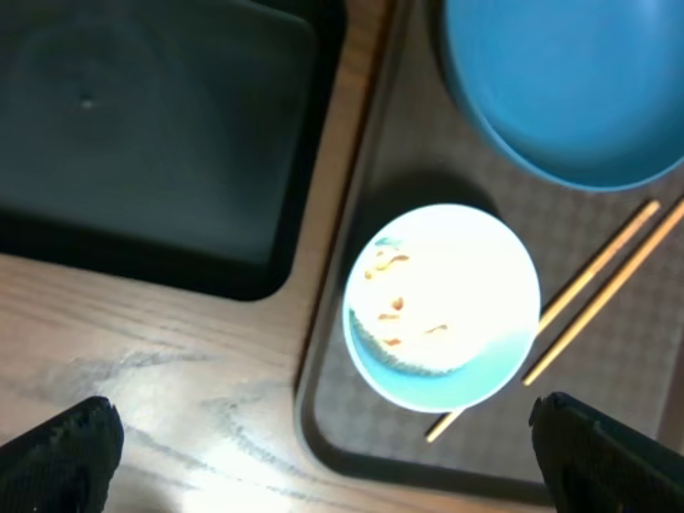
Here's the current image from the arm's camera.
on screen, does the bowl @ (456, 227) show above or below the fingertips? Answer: above
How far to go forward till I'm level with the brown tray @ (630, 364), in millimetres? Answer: approximately 205 millimetres
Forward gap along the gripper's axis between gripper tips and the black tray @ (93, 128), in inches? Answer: approximately 8.0 inches
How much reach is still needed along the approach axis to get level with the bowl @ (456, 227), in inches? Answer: approximately 7.5 inches
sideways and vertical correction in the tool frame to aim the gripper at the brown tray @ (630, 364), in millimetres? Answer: right 232 millimetres and down 152 millimetres
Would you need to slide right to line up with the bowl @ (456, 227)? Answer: yes
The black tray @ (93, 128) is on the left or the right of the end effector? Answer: left
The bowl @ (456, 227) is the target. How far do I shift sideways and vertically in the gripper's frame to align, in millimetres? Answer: right 81 millimetres and down 35 millimetres
